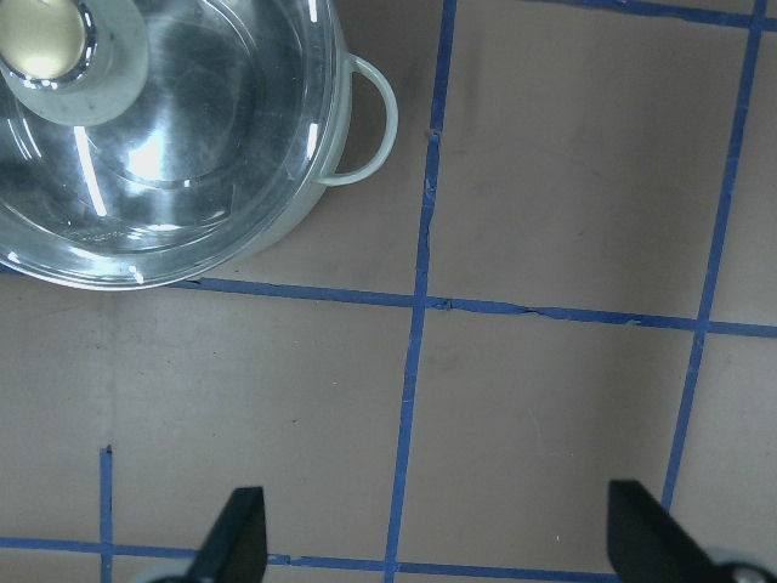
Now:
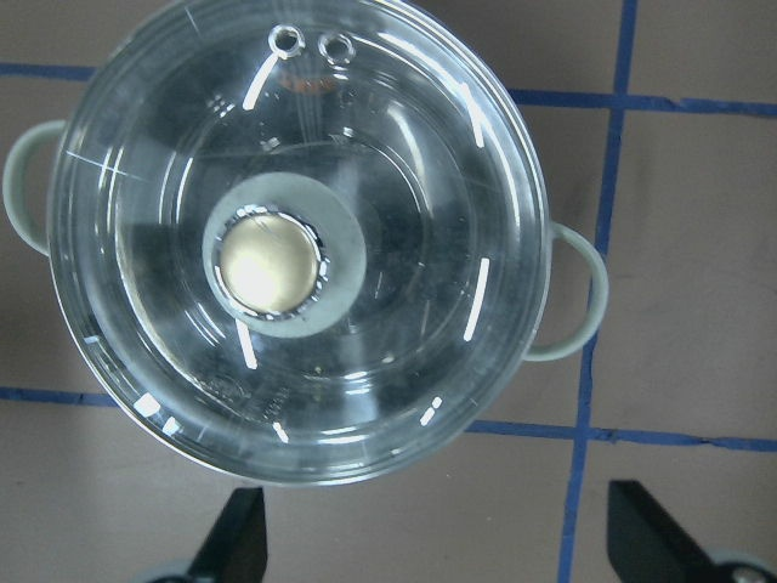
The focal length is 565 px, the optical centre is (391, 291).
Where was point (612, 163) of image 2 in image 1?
[446, 43]
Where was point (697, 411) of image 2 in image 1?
[523, 282]
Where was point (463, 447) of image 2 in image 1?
[310, 314]
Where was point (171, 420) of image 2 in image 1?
out of view
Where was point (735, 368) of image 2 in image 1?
[557, 243]
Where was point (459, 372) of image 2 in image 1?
[264, 194]
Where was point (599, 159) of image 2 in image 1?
[433, 39]
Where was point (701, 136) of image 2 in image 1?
[526, 22]
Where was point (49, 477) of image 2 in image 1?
out of view
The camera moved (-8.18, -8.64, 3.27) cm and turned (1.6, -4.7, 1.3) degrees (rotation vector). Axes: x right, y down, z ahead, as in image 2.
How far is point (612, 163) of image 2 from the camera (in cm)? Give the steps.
In image 1: (446, 43)
Lens distortion: small
Corrected for the turn = (446, 43) rotated by (-1.6, 4.7, -1.3) degrees = (487, 57)
Parallax in x = 487 − 612 = -125 px
Pixels from centre = 487 − 391 = 96 px
Depth = (focal length × move right − pixels from centre × move ahead) / parallax = (565 × (-8.18) − 96 × 3.27) / (-125) = (-4621.7 − 313.92) / (-125) = -4935.62 / (-125) = 39.5 cm
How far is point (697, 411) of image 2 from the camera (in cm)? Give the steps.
In image 1: (523, 282)
Lens distortion: small
Corrected for the turn = (523, 282) rotated by (-1.6, 4.7, -1.3) degrees = (573, 294)
Parallax in x = 573 − 697 = -124 px
Pixels from centre = 573 − 391 = 182 px
Depth = (focal length × move right − pixels from centre × move ahead) / parallax = (565 × (-8.18) − 182 × 3.27) / (-124) = (-4621.7 − 595.14) / (-124) = -5216.84 / (-124) = 42.1 cm
